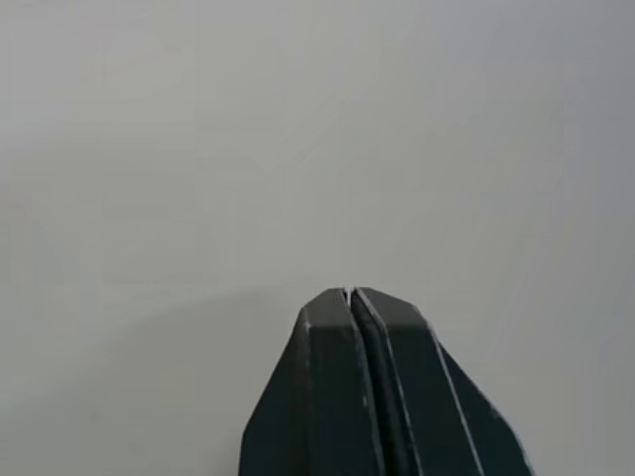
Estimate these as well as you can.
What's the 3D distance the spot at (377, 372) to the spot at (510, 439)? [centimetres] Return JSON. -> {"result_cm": 1.6}
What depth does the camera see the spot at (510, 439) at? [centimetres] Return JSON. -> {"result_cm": 6.2}
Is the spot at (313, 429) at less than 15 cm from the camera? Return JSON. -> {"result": true}
